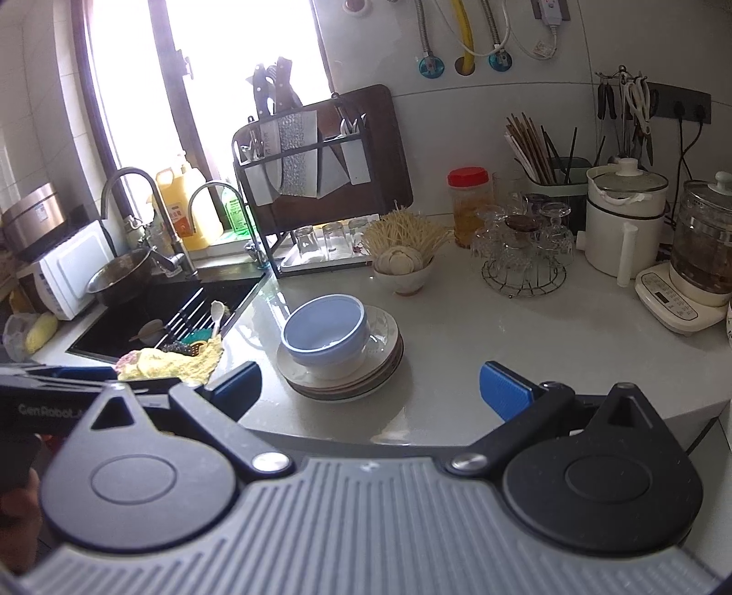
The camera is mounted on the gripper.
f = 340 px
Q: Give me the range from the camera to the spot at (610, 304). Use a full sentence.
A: The z-distance from the camera to the spot at (610, 304) is 48.4 cm.
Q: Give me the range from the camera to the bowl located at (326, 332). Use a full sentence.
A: The z-distance from the camera to the bowl located at (326, 332) is 49.8 cm.
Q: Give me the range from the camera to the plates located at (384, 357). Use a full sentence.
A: The z-distance from the camera to the plates located at (384, 357) is 43.5 cm.
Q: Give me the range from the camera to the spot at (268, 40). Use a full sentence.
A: The z-distance from the camera to the spot at (268, 40) is 72.5 cm.
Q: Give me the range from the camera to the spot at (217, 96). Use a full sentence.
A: The z-distance from the camera to the spot at (217, 96) is 87.0 cm.
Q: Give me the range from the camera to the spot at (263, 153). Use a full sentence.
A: The z-distance from the camera to the spot at (263, 153) is 66.6 cm.
